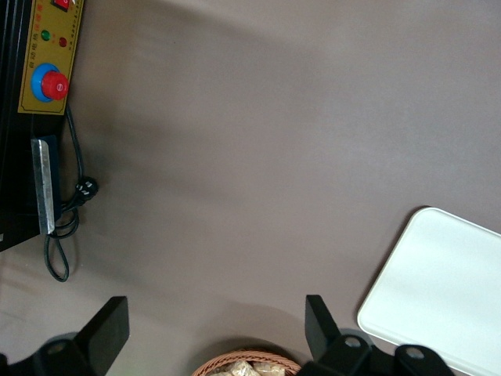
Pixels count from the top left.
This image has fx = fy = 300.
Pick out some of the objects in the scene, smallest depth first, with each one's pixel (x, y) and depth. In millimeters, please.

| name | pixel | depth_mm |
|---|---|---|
| white tray | [439, 288] | 527 |
| brown wicker basket | [239, 353] | 532 |

